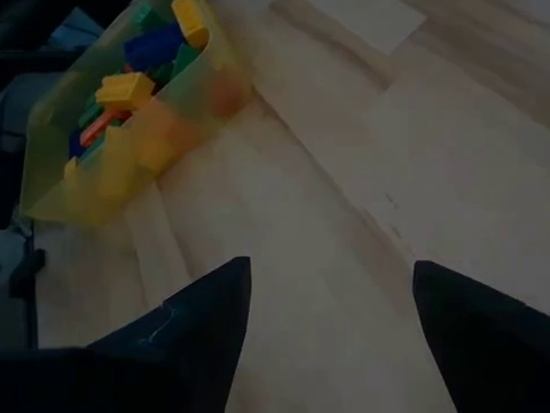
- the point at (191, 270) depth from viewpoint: 309 mm
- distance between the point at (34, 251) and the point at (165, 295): 245 mm
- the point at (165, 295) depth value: 314 mm
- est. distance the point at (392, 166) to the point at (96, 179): 287 mm
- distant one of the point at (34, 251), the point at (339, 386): the point at (34, 251)
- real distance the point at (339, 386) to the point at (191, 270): 153 mm
